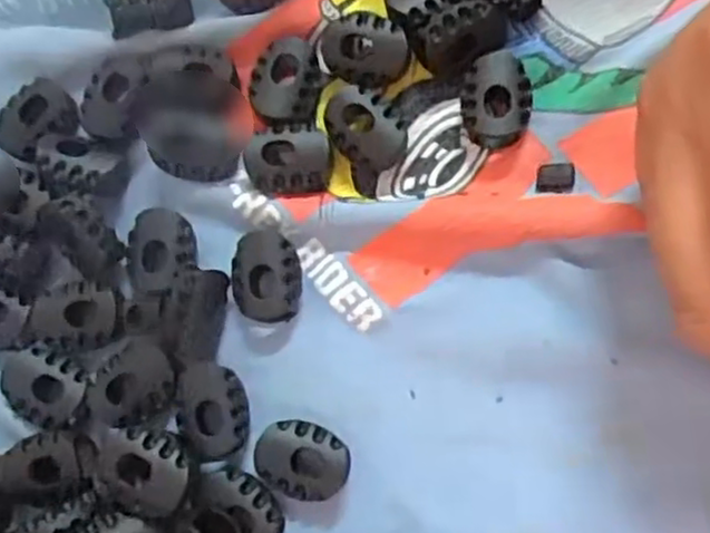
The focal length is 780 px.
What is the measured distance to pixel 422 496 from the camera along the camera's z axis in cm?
18.3

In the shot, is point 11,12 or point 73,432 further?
point 11,12

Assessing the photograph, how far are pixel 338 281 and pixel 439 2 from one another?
0.074m

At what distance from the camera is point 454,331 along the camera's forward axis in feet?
0.616

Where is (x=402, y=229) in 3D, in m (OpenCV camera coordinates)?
(0.012, -0.009, 0.187)

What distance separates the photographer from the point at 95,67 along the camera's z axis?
203 millimetres

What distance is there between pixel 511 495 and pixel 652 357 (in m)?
0.046

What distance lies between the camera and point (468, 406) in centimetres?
18.6

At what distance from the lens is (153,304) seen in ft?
0.624

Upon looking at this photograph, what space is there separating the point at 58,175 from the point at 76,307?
0.108 feet

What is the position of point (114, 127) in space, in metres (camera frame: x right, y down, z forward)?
(-0.062, -0.036, 0.199)

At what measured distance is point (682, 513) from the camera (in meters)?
0.177

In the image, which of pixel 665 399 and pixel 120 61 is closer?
pixel 665 399

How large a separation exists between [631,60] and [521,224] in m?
0.051

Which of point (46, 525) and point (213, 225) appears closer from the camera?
point (46, 525)

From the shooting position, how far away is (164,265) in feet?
0.624

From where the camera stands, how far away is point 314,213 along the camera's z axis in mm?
191

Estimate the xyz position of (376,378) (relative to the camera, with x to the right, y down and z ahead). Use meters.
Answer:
(0.005, 0.027, 0.188)

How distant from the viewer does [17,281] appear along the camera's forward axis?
0.641ft
